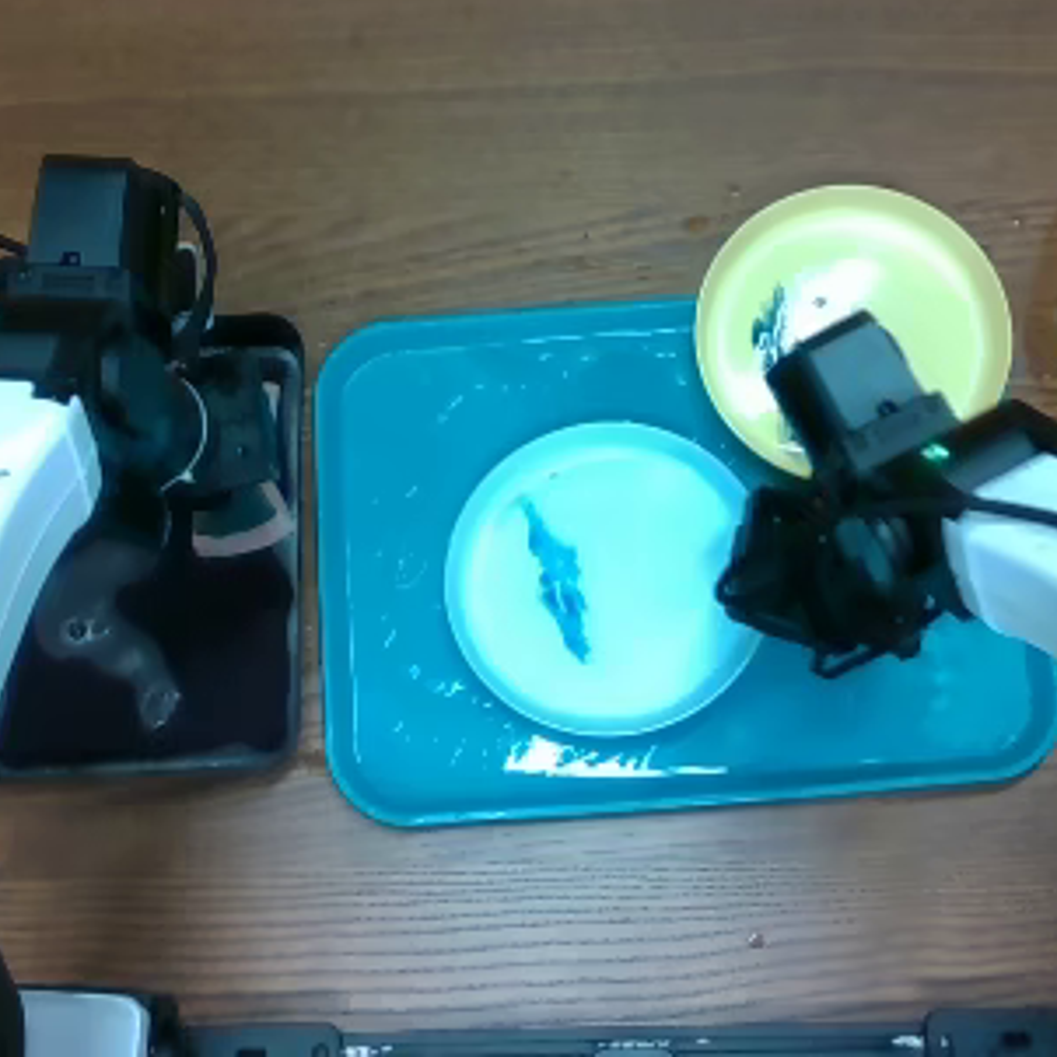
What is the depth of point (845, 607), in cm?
76.0
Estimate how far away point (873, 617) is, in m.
0.763
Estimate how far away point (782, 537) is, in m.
0.796
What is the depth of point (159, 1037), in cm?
70.1
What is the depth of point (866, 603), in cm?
74.6
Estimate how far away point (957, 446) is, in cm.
64.0
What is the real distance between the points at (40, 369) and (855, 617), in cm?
40.5
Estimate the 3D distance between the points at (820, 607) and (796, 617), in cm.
1.5
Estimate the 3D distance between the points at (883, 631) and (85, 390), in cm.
42.2
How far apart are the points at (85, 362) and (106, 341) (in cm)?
2.4
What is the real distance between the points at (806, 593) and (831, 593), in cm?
2.0
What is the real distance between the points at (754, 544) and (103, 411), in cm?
34.5
